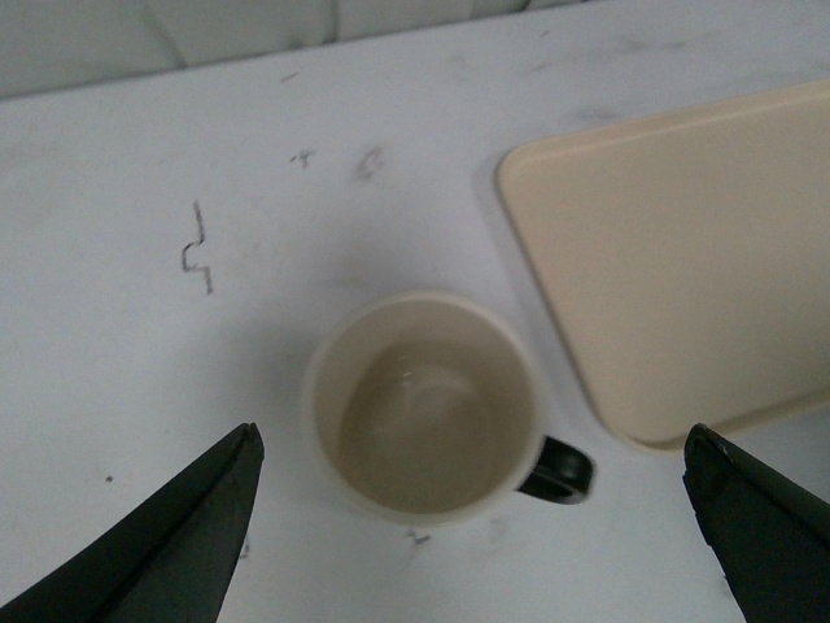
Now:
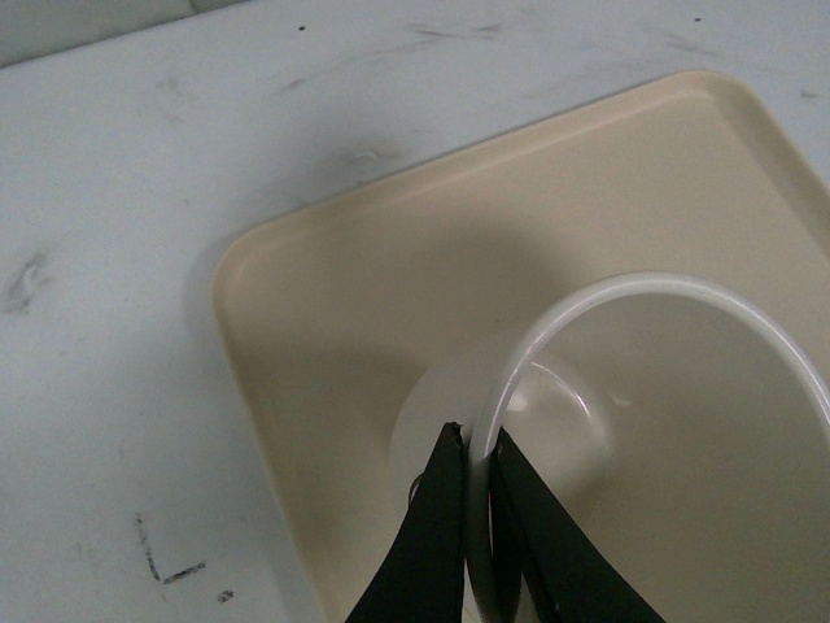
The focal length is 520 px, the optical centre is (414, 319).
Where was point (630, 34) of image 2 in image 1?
[785, 54]
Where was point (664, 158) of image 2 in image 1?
[810, 136]
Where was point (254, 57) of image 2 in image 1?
[513, 47]
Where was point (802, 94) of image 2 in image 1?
out of view
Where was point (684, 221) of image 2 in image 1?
[825, 178]
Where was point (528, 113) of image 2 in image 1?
[706, 99]
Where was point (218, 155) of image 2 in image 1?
[491, 103]
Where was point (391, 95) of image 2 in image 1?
[608, 79]
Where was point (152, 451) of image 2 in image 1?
[454, 269]
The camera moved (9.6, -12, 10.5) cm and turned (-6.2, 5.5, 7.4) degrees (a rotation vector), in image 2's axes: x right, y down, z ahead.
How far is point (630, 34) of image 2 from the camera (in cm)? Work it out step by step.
Match in image 1: (785, 54)
Lens distortion: small
Without the rotation = (785, 54) rotated by (6.2, -5.5, -7.4) degrees = (696, -46)
Parallax in y = -46 - 34 = -80 px
Pixels from centre = -46 - 319 = -365 px
Depth = (focal length · move down - pixels from centre · move ahead) / parallax = (520 · (-12) - (-365) · 10.5) / (-80) = (-6240 - (-3832.5)) / (-80) = -2407.5 / (-80) = 30.1 cm
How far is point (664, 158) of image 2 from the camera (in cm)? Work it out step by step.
Match in image 1: (810, 136)
Lens distortion: small
Without the rotation = (810, 136) rotated by (6.2, -5.5, -7.4) degrees = (724, 38)
Parallax in y = 38 - 158 = -120 px
Pixels from centre = 38 - 319 = -281 px
Depth = (focal length · move down - pixels from centre · move ahead) / parallax = (520 · (-12) - (-281) · 10.5) / (-120) = (-6240 - (-2950.5)) / (-120) = -3289.5 / (-120) = 27.4 cm
